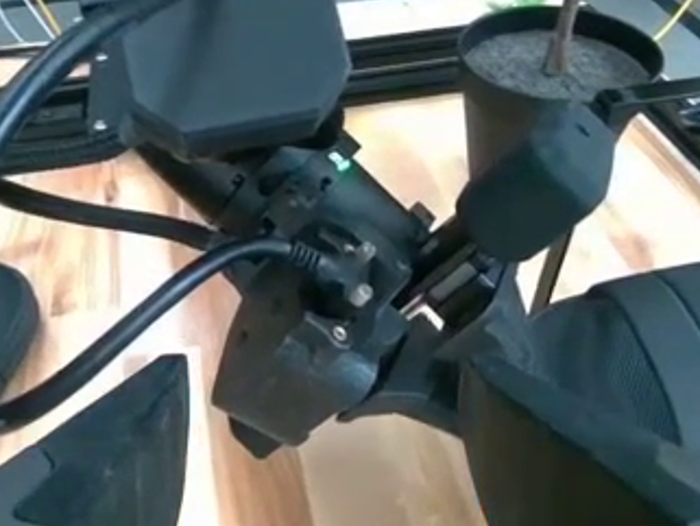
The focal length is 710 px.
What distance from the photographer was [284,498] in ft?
1.091

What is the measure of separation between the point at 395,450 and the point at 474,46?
262 millimetres

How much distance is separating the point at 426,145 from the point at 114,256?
242 mm

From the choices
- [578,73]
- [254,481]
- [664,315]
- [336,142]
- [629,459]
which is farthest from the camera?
[578,73]

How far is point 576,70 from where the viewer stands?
44.4cm

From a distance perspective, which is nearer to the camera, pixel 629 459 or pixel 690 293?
pixel 629 459

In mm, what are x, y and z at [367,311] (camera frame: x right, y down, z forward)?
(5, 14, 210)

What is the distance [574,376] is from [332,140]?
0.134m

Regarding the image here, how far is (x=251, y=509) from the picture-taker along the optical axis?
328 mm

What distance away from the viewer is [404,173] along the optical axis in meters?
0.514

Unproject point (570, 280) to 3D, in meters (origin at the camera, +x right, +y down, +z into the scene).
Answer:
(0.131, 0.010, 0.445)

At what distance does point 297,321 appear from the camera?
20.3 cm

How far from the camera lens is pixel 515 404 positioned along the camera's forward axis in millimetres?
89

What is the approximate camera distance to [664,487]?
6.9 centimetres

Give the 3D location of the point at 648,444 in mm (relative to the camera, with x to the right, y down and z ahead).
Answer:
(32, 19, 80)

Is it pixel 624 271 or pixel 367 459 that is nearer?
pixel 367 459

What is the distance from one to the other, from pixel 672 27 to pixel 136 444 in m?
2.750

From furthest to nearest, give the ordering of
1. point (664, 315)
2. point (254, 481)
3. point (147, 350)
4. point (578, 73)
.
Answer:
point (578, 73)
point (147, 350)
point (254, 481)
point (664, 315)

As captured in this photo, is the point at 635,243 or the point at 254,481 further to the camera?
the point at 635,243

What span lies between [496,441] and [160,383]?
0.146 ft

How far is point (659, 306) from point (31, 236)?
374mm

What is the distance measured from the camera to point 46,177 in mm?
501

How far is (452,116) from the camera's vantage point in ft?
1.857
